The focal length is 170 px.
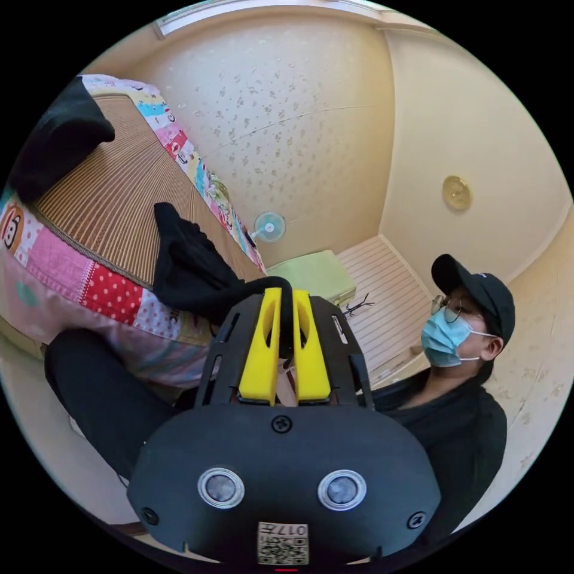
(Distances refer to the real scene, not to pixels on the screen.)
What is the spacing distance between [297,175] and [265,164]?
0.477 m

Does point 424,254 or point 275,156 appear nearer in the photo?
point 275,156

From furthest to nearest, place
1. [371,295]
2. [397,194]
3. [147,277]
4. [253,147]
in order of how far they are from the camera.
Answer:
[371,295] → [397,194] → [253,147] → [147,277]

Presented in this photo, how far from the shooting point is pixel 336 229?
3.163m

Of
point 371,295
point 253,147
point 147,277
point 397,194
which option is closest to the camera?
point 147,277

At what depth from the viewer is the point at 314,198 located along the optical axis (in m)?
2.398

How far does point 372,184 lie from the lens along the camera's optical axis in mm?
2432

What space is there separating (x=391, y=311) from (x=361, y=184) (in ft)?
8.416

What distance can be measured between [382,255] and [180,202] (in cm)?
407.4

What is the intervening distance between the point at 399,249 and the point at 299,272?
2377 millimetres

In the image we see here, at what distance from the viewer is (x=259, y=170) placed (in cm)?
178.1

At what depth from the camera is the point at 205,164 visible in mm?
1467

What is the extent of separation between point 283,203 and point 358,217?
65.49 inches

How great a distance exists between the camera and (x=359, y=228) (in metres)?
3.332

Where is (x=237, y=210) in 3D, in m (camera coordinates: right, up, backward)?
(-0.730, 1.136, -2.146)

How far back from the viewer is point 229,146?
1408 millimetres

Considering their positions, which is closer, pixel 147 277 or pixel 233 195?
pixel 147 277

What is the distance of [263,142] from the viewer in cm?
149.0

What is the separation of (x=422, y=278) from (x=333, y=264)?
2043 mm

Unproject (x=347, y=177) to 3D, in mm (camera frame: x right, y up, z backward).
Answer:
(906, 1796, -2205)

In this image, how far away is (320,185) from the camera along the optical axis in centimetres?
222.2

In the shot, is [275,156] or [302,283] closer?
[275,156]

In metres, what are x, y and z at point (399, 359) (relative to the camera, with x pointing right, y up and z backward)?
(2.207, -1.342, -2.825)
